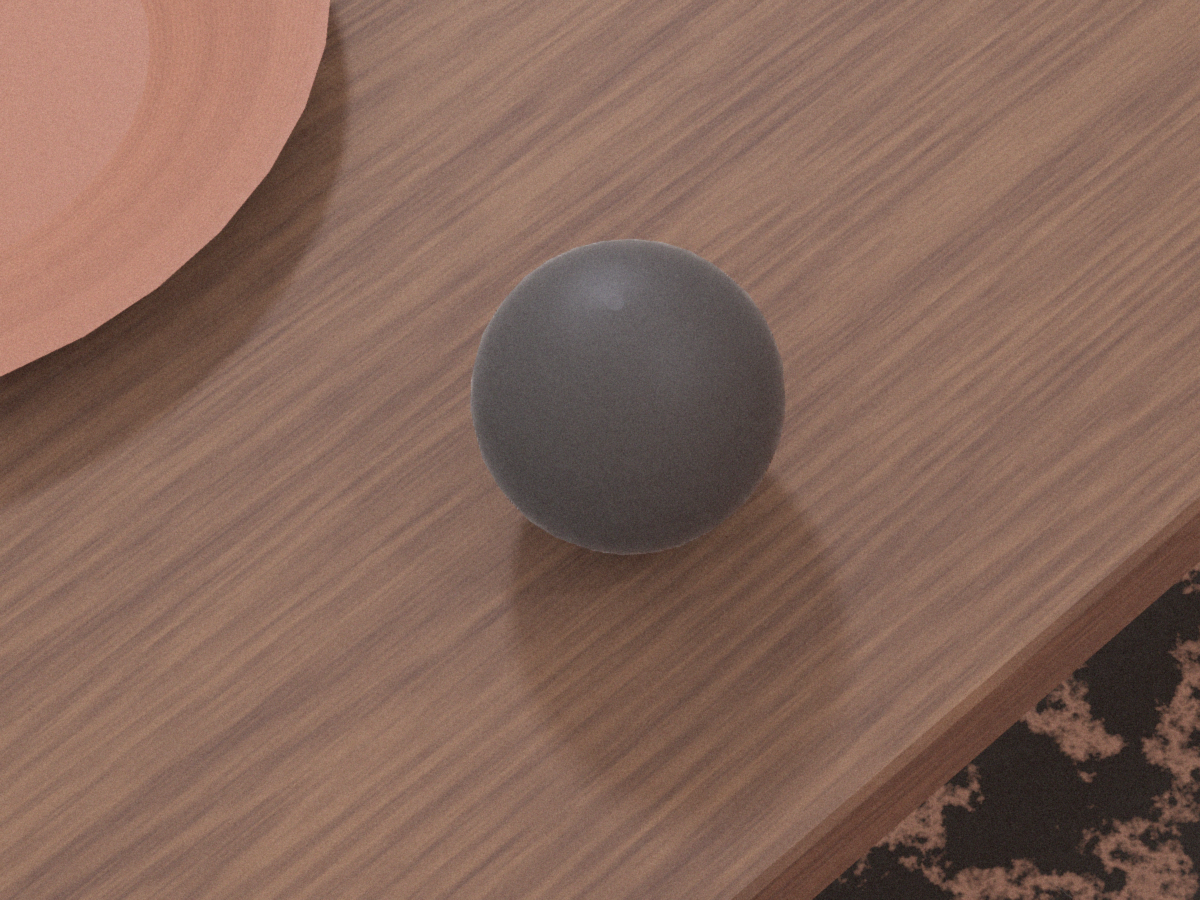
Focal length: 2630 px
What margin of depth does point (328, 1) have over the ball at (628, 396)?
approx. 11.9 centimetres
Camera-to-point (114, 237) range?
approx. 62.0 centimetres
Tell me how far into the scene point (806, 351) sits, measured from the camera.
approx. 60.1 centimetres
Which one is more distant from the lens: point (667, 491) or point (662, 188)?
point (662, 188)
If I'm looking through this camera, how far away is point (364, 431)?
approx. 59.9 centimetres
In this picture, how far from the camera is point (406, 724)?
approx. 55.7 centimetres
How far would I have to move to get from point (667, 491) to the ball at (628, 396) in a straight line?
approx. 2.2 centimetres
